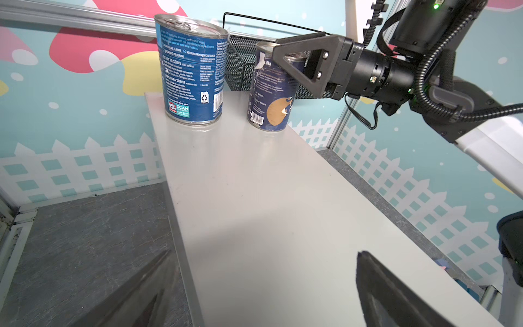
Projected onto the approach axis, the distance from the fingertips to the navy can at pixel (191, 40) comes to 17.3 centimetres.
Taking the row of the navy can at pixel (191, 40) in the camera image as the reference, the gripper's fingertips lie below it.
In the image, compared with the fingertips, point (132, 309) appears lower.
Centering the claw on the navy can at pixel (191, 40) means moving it 7.8 centimetres left and 10.6 centimetres up.
